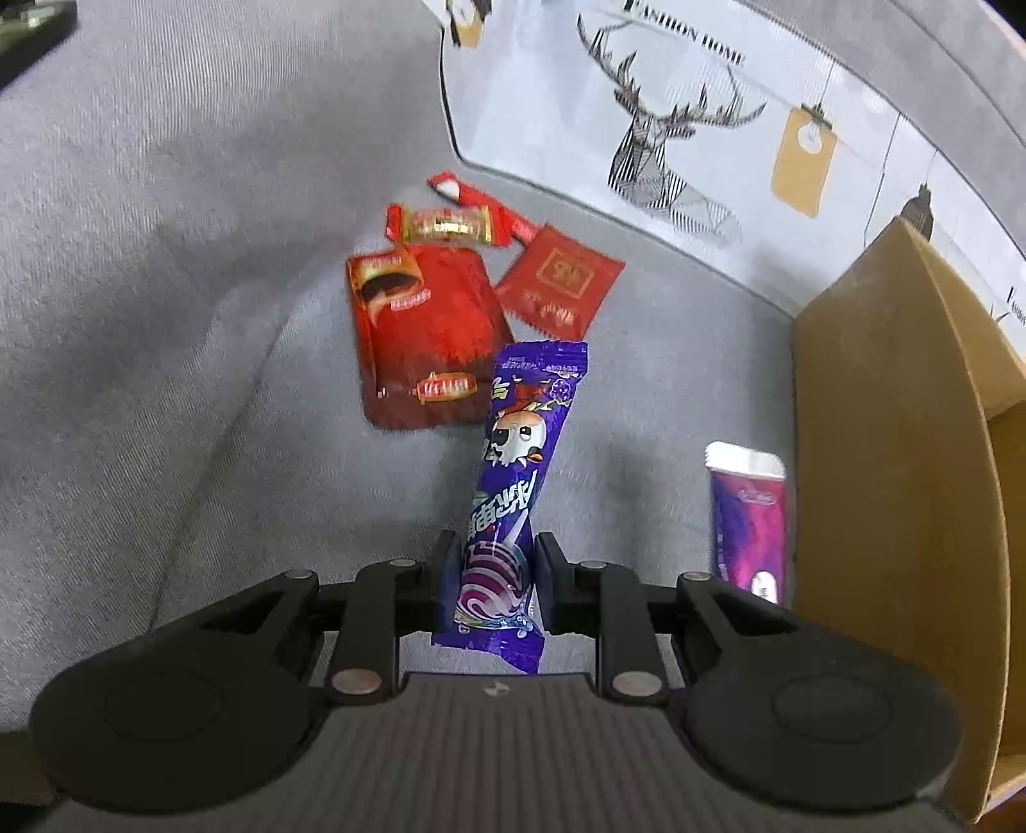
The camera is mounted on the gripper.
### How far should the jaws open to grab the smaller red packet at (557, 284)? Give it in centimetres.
5.5

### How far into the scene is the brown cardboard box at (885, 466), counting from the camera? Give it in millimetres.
187

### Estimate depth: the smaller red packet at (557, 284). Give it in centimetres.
26.3

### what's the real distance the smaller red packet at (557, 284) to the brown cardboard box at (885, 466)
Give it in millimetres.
210

